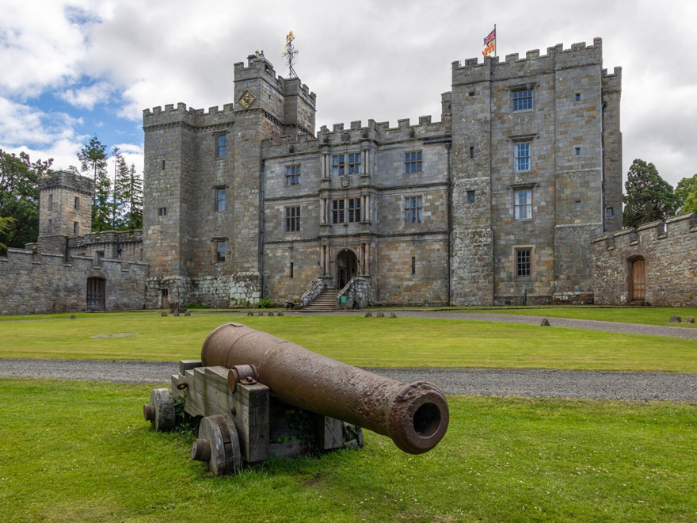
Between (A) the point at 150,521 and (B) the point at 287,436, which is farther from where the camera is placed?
(B) the point at 287,436

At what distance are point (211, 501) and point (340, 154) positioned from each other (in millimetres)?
32900

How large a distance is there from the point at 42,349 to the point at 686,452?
14.6 meters

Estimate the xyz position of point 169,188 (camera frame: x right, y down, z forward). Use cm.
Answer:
(-1356, -557, 3963)

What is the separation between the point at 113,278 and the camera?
126 feet

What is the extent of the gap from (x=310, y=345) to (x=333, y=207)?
23434 mm

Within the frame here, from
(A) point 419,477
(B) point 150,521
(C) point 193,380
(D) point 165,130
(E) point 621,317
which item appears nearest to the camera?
(B) point 150,521

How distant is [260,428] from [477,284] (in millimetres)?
28031

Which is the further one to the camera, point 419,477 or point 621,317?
point 621,317

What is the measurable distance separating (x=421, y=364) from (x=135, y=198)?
198 feet

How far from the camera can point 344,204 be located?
35.4 meters

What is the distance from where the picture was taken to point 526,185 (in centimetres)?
3126

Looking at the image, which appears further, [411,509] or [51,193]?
[51,193]

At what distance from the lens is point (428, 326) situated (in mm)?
18852

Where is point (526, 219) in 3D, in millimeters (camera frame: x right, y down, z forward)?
(10777, -2523, 31307)

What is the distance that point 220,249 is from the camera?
130 feet

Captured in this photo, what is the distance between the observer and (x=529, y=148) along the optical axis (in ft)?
104

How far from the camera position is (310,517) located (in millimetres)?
3829

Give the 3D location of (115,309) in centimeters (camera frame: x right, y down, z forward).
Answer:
(-1698, 349, 3805)

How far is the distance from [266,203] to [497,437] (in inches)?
1344

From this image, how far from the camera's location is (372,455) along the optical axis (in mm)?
5099

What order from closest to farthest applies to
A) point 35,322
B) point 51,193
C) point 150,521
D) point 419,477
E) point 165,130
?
point 150,521, point 419,477, point 35,322, point 165,130, point 51,193

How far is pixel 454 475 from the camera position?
14.9 feet
